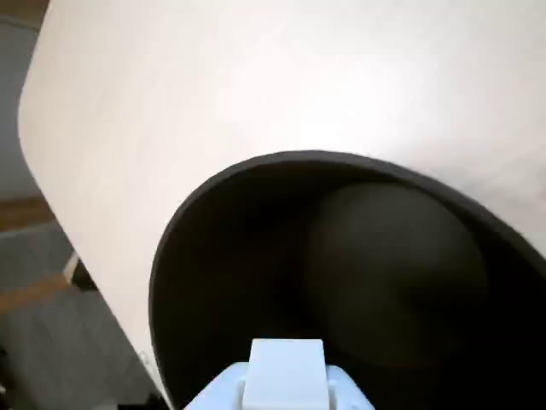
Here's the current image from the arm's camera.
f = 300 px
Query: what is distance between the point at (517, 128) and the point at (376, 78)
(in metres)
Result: about 0.065 m
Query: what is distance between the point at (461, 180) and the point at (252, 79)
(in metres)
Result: about 0.126 m
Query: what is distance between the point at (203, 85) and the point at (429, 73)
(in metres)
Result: about 0.131 m
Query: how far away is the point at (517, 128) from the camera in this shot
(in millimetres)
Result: about 127 mm
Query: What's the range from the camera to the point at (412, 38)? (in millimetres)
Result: about 137 mm
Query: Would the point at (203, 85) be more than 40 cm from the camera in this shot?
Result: no
